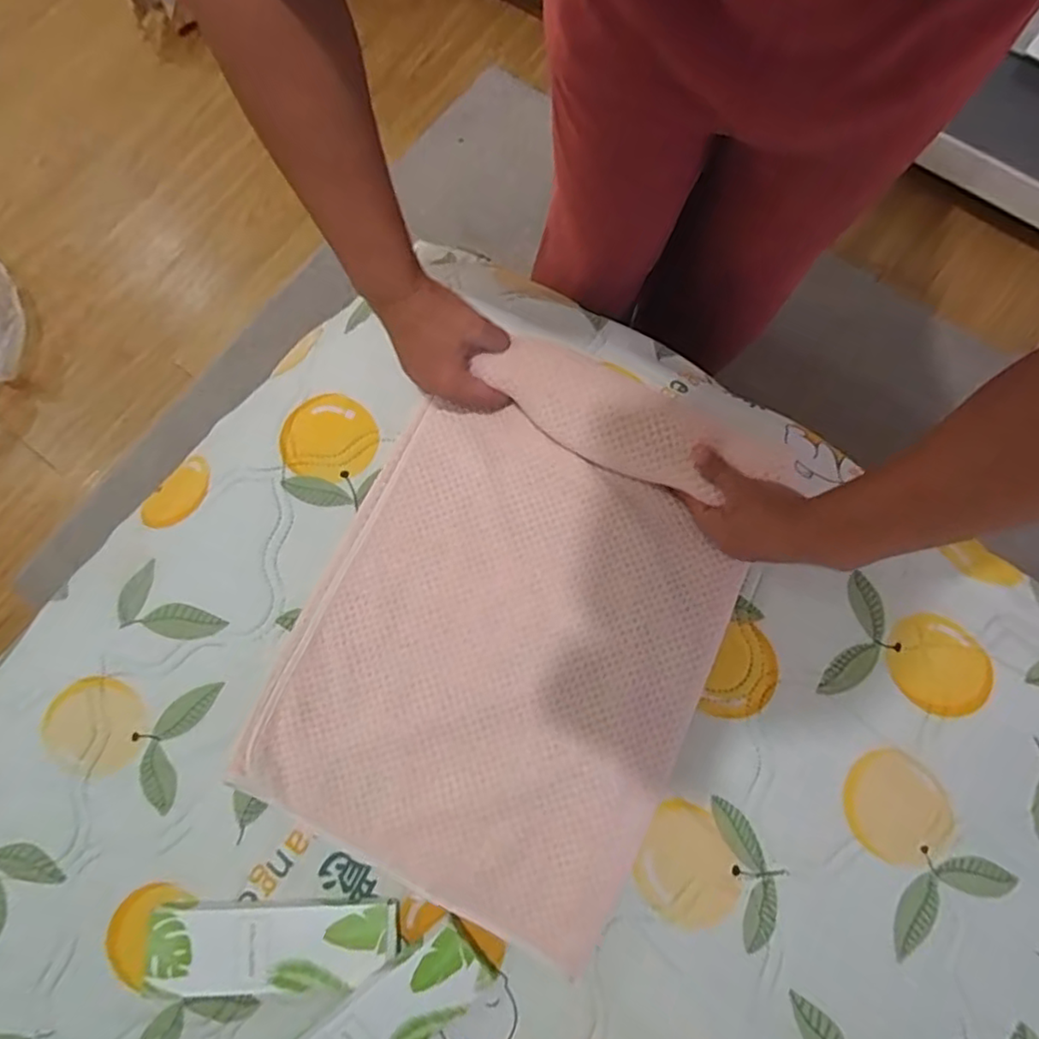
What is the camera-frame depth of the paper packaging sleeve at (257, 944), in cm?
48.8
